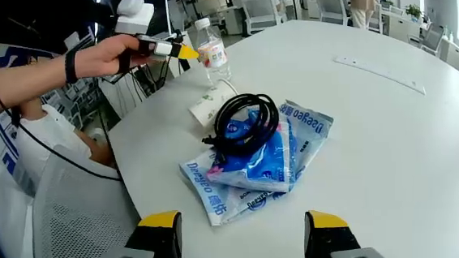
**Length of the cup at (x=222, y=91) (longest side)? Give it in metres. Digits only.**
0.082

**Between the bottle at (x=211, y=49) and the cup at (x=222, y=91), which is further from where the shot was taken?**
bottle

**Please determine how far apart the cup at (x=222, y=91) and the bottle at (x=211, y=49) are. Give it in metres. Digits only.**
0.127

